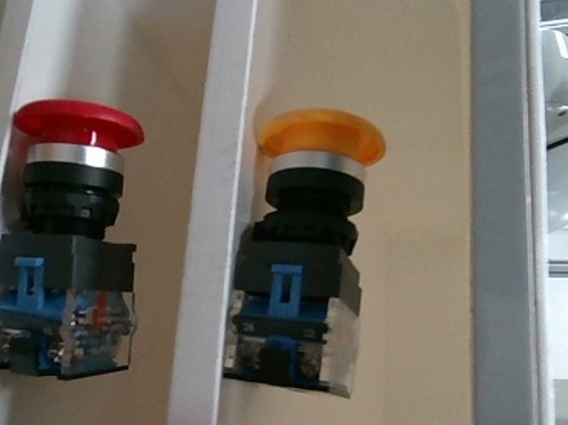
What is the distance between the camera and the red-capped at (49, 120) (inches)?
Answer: 6.5 inches
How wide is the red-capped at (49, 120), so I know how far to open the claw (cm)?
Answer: 1.1 centimetres
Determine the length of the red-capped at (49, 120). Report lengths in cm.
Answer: 3.6 centimetres
